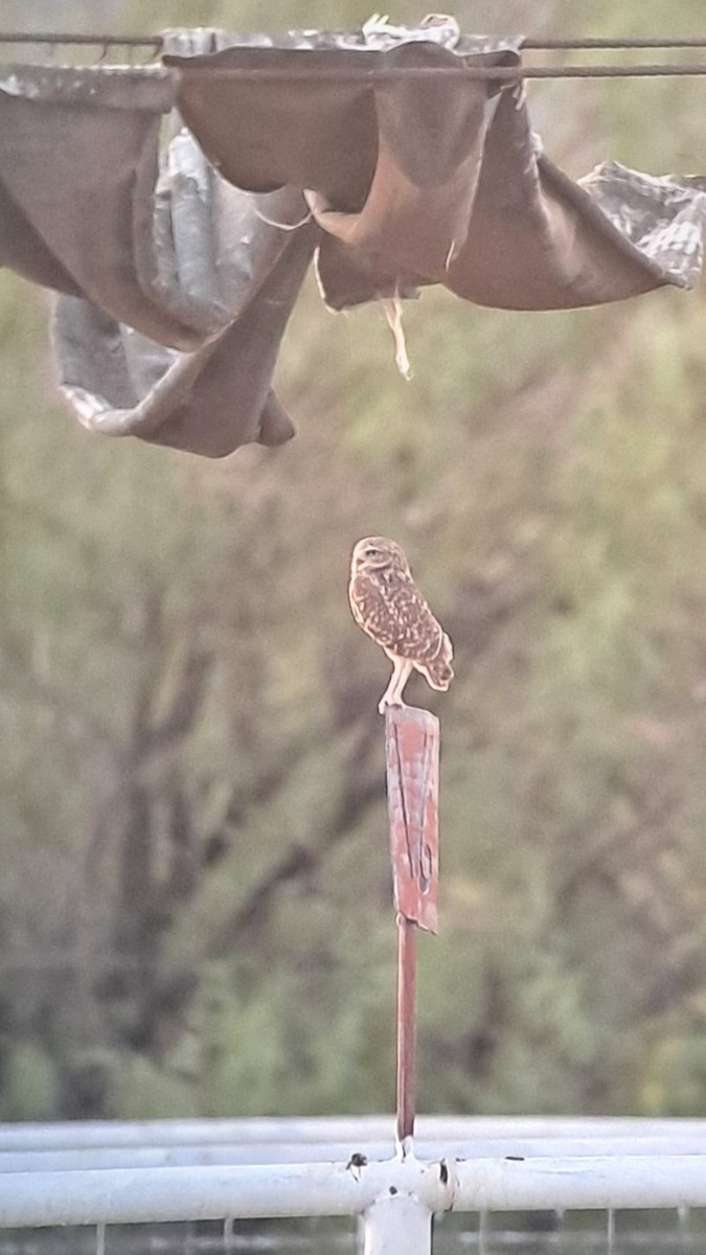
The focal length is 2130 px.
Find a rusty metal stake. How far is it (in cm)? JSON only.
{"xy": [411, 872], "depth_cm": 289.1}
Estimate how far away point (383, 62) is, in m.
2.48
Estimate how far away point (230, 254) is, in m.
2.88
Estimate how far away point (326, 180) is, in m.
2.65
